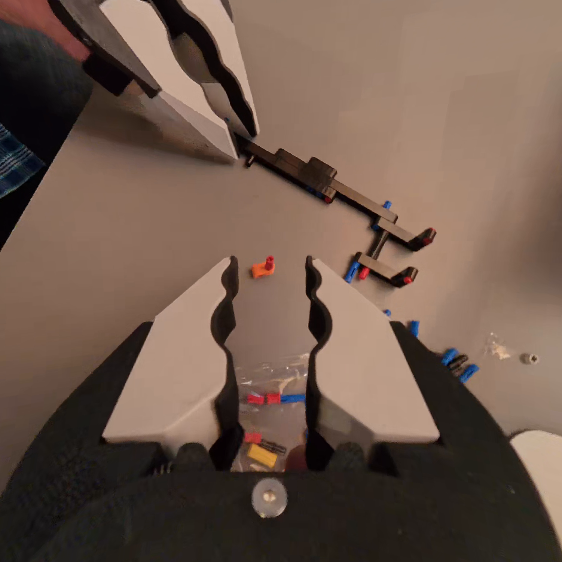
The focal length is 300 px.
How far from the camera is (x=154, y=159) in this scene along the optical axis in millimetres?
220

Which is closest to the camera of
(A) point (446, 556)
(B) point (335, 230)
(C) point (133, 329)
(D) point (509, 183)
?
(A) point (446, 556)

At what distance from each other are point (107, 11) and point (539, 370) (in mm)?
339

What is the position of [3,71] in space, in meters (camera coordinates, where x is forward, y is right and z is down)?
(0.255, -0.237, -0.178)

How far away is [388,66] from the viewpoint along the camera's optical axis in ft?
0.887

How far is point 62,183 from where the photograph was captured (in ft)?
0.677

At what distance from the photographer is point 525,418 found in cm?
20.8

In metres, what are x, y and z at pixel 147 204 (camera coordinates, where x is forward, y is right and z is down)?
(0.211, -0.094, -0.053)

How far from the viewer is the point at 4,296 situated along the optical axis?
7.22 inches

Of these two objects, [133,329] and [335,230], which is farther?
[335,230]

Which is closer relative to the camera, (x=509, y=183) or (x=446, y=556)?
(x=446, y=556)

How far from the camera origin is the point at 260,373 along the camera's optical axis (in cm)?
19.2

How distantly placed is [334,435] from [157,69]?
0.199m

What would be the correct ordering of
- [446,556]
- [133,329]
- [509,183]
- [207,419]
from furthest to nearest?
[509,183], [133,329], [207,419], [446,556]

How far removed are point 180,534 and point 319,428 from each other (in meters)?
0.039

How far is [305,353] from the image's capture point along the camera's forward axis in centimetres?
19.9

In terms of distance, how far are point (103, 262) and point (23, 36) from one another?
23.6cm

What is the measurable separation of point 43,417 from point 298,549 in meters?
0.194

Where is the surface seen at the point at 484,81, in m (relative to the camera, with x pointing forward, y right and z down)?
(0.281, 0.182, -0.179)

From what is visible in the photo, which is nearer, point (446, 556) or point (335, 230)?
point (446, 556)

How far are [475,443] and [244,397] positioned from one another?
0.146 meters

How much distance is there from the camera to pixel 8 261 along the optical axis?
0.619 feet

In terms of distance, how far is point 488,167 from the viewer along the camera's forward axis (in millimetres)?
257
